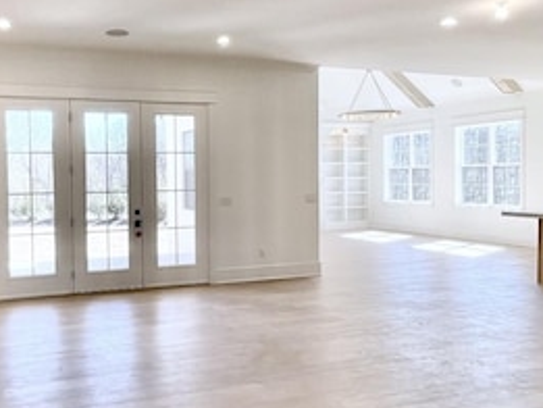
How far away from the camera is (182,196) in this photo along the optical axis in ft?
22.3

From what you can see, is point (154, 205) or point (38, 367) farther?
point (154, 205)

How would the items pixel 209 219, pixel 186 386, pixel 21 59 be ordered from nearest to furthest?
1. pixel 186 386
2. pixel 21 59
3. pixel 209 219

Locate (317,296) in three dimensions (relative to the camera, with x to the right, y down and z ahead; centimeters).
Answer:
(43, 98, 636)

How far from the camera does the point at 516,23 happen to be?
6043 millimetres

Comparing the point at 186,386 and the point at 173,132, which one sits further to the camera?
the point at 173,132

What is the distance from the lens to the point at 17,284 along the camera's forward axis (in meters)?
5.88

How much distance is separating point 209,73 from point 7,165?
2.59 meters

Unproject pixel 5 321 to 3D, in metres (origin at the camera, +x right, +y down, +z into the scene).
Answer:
(-2.44, 1.07, 4.94)

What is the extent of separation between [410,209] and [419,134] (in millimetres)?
1592

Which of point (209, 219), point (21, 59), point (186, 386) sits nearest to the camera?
point (186, 386)

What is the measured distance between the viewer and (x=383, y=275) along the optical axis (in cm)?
772

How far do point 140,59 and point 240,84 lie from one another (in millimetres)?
1290

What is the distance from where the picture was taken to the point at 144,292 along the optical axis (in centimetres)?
639

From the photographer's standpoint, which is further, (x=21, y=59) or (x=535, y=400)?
(x=21, y=59)

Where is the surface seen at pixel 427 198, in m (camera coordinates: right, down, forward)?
(3.06, -0.12, 12.57)

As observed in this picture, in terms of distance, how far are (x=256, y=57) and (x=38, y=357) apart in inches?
176

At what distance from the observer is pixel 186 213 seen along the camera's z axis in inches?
269

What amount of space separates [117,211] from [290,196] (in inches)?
89.8

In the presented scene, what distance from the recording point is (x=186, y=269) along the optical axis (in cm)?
689

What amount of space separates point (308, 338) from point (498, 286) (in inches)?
130

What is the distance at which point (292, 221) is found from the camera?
24.8ft

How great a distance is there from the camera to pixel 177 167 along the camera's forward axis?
676 cm
